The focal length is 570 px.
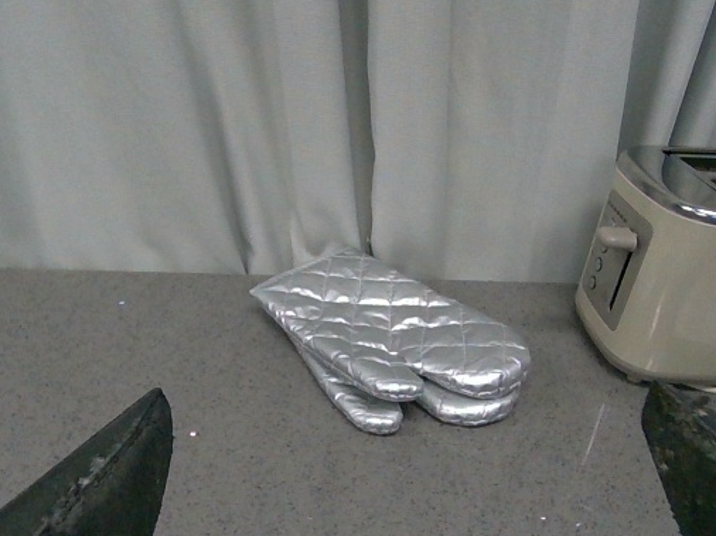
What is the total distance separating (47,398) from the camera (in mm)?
489

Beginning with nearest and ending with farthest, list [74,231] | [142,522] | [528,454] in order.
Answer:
[142,522] → [528,454] → [74,231]

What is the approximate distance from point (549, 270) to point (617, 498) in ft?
1.063

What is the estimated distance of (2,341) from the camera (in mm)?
556

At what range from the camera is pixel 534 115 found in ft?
1.971

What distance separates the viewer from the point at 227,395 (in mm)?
505

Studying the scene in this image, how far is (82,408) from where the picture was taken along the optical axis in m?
0.481

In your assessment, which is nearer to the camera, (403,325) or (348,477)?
(348,477)

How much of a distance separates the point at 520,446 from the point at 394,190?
0.960ft

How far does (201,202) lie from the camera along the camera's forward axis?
0.641m

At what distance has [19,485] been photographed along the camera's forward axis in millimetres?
407

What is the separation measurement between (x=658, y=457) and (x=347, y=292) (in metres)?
0.507

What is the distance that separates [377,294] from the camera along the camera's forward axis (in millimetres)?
596

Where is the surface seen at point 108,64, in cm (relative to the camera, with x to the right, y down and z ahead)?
(-24.9, -20.3, 56.6)

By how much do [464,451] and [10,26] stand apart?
581 millimetres

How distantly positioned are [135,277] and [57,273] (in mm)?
97

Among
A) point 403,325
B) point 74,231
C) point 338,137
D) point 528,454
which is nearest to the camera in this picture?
point 528,454

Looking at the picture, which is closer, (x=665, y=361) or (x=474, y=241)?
(x=665, y=361)

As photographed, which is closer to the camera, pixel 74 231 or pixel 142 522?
pixel 142 522

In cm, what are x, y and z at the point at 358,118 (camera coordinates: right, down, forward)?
(0.0, -15.8, 60.5)

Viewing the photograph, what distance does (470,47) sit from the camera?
0.574 m

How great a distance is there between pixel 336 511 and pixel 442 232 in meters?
0.359

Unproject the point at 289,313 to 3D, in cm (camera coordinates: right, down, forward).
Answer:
(-6.8, 4.5, 56.0)
